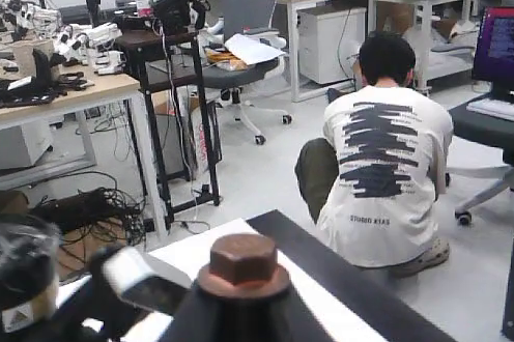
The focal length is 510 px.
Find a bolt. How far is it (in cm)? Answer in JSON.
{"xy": [245, 259], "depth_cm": 10.1}
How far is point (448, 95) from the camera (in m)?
3.394
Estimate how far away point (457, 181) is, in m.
2.411
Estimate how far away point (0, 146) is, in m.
2.951
